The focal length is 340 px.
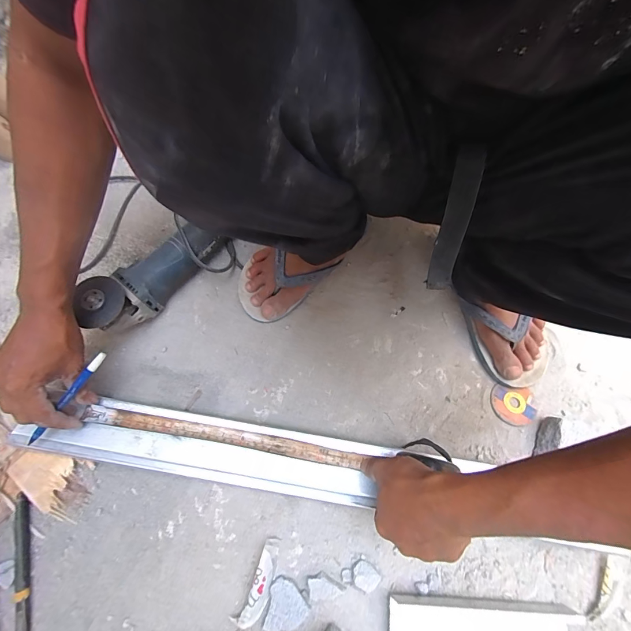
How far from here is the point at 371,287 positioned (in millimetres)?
563

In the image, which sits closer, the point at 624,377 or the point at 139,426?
the point at 139,426

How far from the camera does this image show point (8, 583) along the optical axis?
0.39 m

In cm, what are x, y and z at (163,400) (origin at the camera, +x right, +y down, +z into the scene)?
(-21.6, 12.1, 47.4)

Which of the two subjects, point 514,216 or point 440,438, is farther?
point 440,438

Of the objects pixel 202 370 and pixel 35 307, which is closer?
pixel 35 307

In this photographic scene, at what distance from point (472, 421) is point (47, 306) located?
1.824 feet

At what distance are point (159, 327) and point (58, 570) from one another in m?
0.32

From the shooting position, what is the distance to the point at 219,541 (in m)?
0.42

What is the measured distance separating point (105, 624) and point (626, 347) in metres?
0.82

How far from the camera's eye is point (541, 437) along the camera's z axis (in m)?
0.48

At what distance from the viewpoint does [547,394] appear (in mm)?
511

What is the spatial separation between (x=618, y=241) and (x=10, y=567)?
686 mm

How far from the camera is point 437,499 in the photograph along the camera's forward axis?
27.4 centimetres

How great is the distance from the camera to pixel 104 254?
0.56 meters

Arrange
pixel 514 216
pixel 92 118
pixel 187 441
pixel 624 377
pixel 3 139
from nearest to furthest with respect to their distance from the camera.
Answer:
pixel 514 216 → pixel 92 118 → pixel 187 441 → pixel 624 377 → pixel 3 139

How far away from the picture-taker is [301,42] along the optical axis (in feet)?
0.43

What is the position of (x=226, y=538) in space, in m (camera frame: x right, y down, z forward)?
(-0.112, 0.281, 0.418)

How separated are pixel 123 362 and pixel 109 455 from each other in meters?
0.14

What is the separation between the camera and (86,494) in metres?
0.43

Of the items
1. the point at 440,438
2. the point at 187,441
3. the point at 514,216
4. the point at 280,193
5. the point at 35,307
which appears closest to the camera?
the point at 280,193

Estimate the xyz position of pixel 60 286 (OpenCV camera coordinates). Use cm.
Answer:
(-27.8, -3.1, 36.7)

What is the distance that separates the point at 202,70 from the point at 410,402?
18.29 inches
